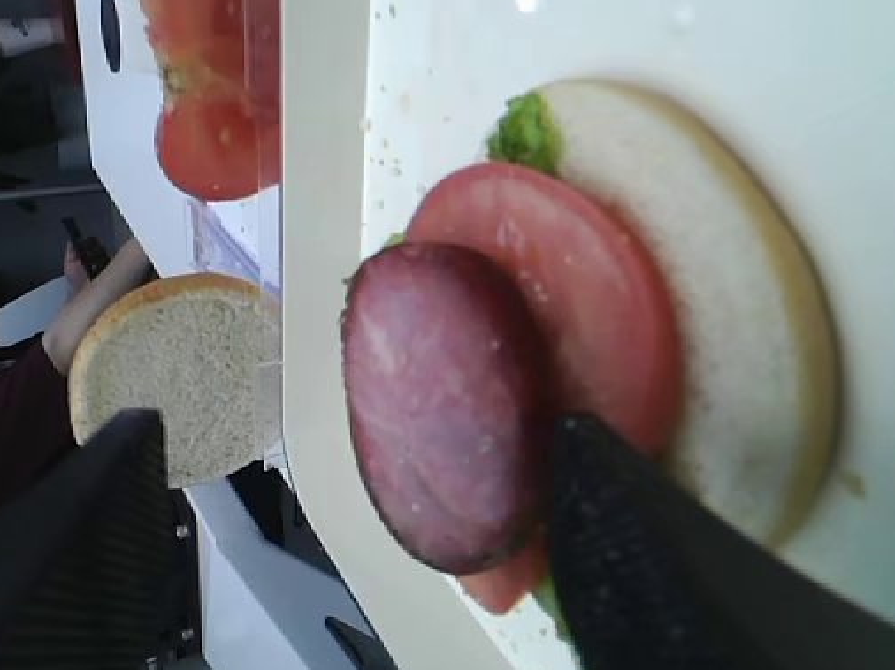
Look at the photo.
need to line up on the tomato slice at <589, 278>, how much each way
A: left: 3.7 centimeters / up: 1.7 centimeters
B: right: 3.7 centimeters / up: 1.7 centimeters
B
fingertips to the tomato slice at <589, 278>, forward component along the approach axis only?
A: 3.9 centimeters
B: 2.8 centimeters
B
